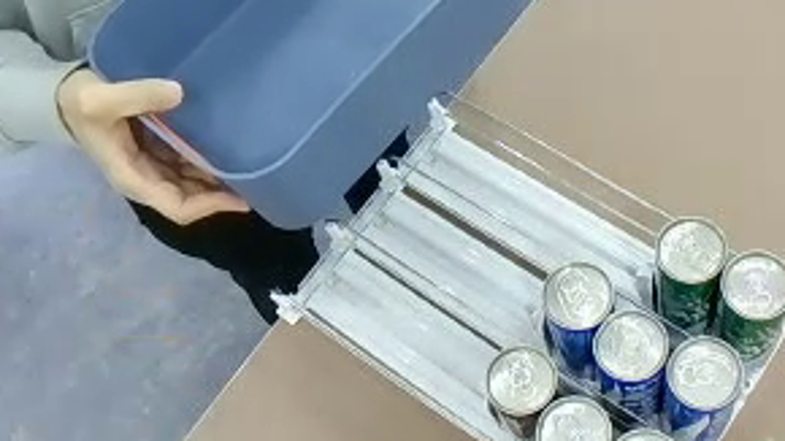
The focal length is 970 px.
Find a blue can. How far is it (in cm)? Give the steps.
Location: (632, 344)
Endpoints: (596, 367), (664, 367)
Apparent span = 664 - 596 = 68 px
Physical span: about 4.6 cm
Depth = focal length * physical span / apparent span = 970 * 4.6 / 68 = 65.6 cm
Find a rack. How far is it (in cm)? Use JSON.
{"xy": [426, 282], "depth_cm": 84.4}
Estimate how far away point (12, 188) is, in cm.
205.9
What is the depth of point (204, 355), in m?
1.810
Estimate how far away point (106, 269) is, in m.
1.926
